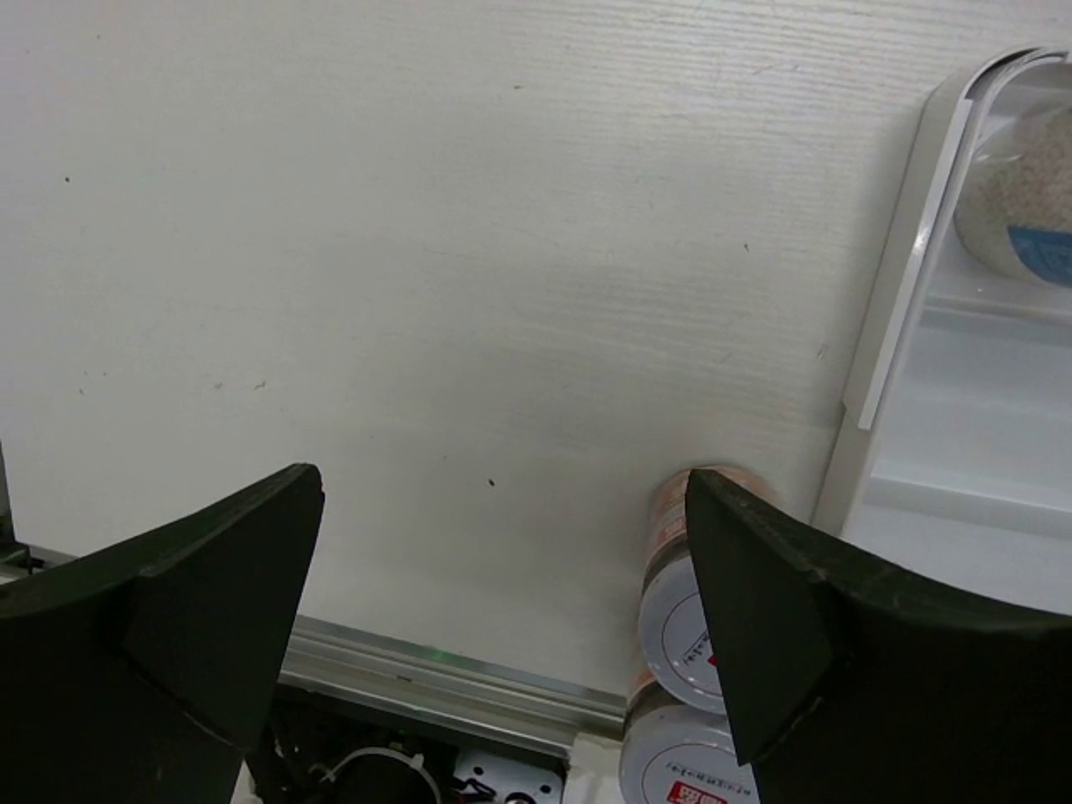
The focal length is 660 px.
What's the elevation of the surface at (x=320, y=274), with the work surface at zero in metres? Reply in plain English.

Its height is 0.000m.

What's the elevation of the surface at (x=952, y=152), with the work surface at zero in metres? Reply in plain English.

It's 0.042m up.

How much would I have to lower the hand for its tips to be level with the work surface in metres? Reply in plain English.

The drop is 0.165m.

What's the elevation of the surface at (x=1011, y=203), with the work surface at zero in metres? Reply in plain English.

It's 0.050m up.

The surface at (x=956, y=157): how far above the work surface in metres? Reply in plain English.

Its height is 0.042m.

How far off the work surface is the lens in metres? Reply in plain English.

The camera is at 0.298m.

